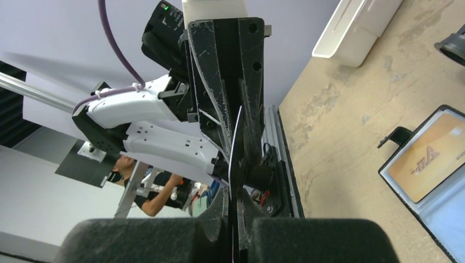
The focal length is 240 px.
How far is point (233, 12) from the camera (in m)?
0.199
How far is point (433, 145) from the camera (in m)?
0.244
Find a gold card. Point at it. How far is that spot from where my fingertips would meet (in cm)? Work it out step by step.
Where the fingertips would meet: at (233, 177), depth ≈ 14.8 cm
Gold card: at (431, 159), depth ≈ 24.0 cm
Forward = object depth - fingertip depth = 24.0 - 14.8 = 9.2 cm
Right of the fingertips ≈ 20.1 cm
Down from the fingertips ≈ -0.1 cm
Distance = √(forward² + right² + down²) = √(9.2² + 20.1² + (-0.1)²) = 22.1 cm
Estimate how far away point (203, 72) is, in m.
0.190
